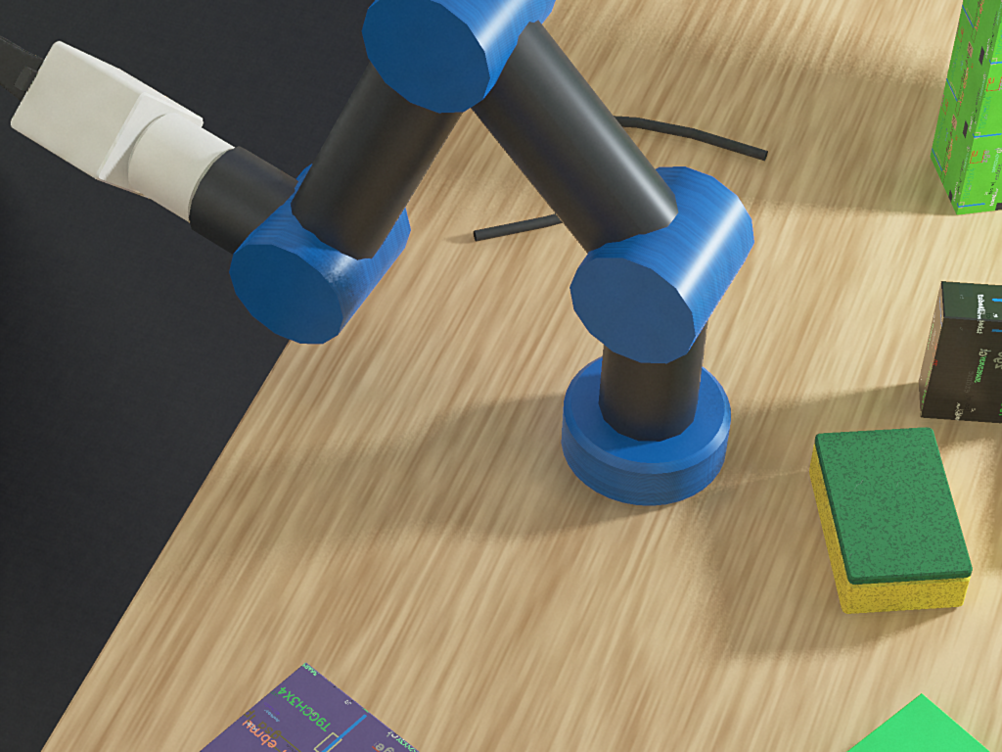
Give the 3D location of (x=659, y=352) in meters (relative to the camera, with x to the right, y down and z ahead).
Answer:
(0.081, -0.012, 1.264)

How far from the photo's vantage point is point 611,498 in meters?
1.350

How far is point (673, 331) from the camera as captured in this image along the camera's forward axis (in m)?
1.248

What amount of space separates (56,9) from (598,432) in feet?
5.196

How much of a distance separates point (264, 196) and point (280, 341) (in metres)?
1.103

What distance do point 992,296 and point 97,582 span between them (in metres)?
1.101

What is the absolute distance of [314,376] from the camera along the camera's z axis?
141.0 cm

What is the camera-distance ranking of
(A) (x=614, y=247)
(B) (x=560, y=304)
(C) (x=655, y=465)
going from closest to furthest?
1. (A) (x=614, y=247)
2. (C) (x=655, y=465)
3. (B) (x=560, y=304)

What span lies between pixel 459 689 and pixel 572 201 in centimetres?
25.6

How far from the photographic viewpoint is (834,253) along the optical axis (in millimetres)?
1489

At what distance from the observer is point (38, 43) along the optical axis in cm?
272.0

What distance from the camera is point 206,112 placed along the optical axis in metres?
2.653

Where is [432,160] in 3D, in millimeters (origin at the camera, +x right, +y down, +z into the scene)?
(-35, -111, 1274)

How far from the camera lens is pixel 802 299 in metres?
1.462

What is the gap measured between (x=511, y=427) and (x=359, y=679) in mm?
190

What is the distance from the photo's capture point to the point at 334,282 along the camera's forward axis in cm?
130.3

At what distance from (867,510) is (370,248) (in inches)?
11.73

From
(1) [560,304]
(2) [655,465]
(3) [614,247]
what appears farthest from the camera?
(1) [560,304]

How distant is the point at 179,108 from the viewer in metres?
1.386

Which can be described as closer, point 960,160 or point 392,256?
point 392,256

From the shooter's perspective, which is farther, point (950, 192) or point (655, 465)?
point (950, 192)

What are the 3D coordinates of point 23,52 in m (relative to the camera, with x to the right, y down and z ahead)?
(-0.265, -0.180, 1.378)

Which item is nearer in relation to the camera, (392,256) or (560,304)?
(392,256)
